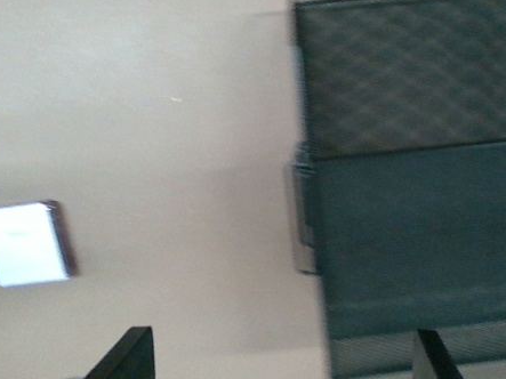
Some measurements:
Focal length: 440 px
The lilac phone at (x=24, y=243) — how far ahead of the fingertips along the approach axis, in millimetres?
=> ~296 millimetres
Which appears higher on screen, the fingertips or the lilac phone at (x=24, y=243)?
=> the lilac phone at (x=24, y=243)
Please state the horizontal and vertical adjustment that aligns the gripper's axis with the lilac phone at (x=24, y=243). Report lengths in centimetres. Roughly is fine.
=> left by 29 centimetres, down by 4 centimetres
